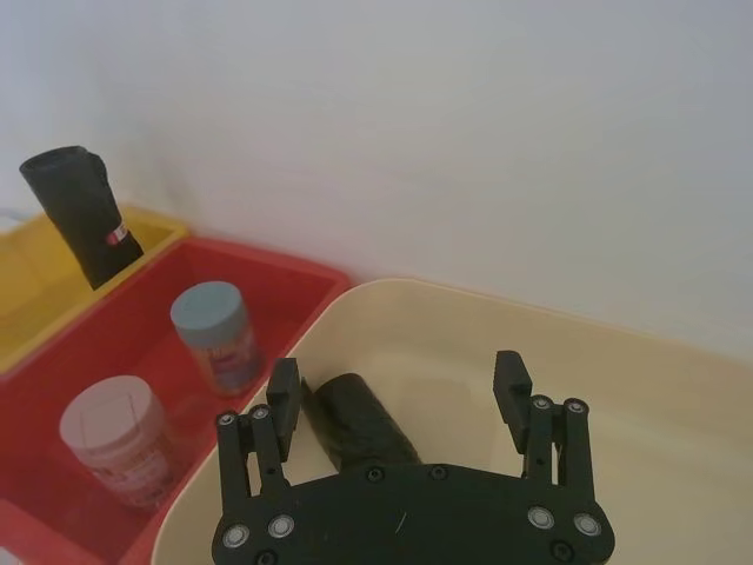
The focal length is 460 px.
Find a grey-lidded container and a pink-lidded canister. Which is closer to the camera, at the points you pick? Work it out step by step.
Grey-lidded container: at (207, 314), depth: about 31.7 cm
Pink-lidded canister: at (113, 430), depth: about 25.0 cm
Depths: 25.0 < 31.7
Closer: pink-lidded canister
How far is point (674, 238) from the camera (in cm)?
24.9
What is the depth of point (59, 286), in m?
0.482
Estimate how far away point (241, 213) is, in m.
0.411
